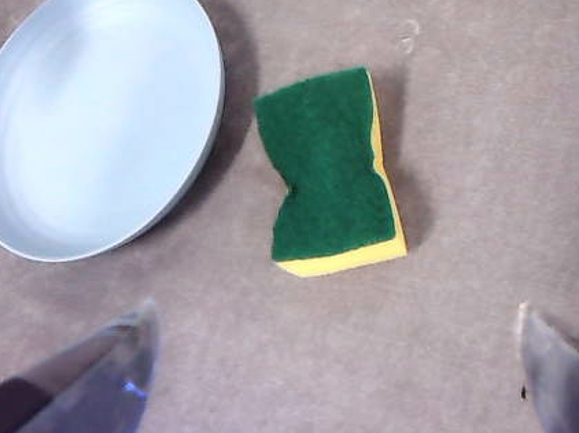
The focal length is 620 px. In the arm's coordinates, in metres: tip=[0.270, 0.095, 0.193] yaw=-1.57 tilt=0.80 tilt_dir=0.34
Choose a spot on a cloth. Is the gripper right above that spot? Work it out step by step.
Cloth: pixel (328, 169)
Where the gripper would land: (462, 389)
Error right in the image ~ -0.056 m
Error up in the image ~ 0.107 m
Image right, in the arm's axes = (cos(yaw), sin(yaw)) = (cos(-1.57), sin(-1.57)) = (0.001, -1.000)
Image up, in the arm's axes = (-sin(yaw), cos(yaw)) = (1.000, 0.001)
Move = error right * image right + error up * image up = -0.056 * (0.001, -1.000) + 0.107 * (1.000, 0.001) = (0.107, 0.056) m
Goal = tip + move = (0.270, 0.095) + (0.107, 0.056) = (0.377, 0.151) m
Distance to move = sqrt(0.107**2 + 0.056**2) = 0.121 m
Lined up (within 0.02 m)? 0.121 >= 0.02, so no
